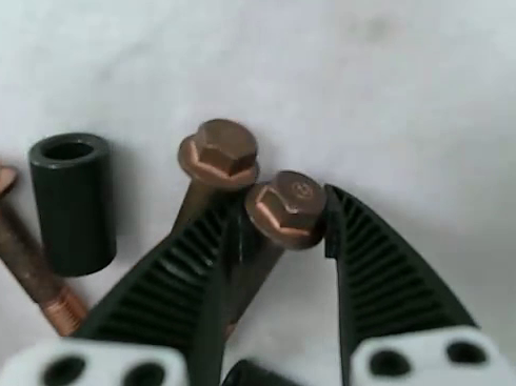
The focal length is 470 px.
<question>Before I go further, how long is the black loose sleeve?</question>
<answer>That's around 4.1 cm.</answer>
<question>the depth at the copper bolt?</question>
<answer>Close to 11.7 cm.</answer>
